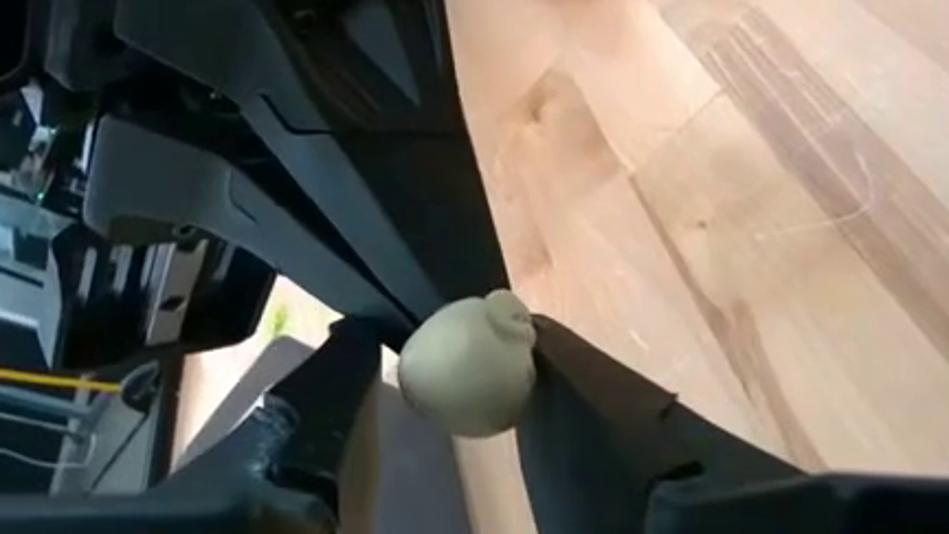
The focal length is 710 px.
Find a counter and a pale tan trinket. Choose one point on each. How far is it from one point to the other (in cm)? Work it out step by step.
Counter: at (820, 216), depth ~ 20.9 cm
Pale tan trinket: at (469, 361), depth ~ 9.1 cm
Difference in the image plane ~ 12.0 cm
Depth difference = 20.9 - 9.1 = 11.8 cm
Straight-line distance = sqrt(difference in the image plane**2 + depth difference**2) = sqrt(12.0**2 + 11.8**2) = 16.8 cm
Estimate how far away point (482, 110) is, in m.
0.402
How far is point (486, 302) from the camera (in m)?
0.096
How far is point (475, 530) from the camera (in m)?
0.280
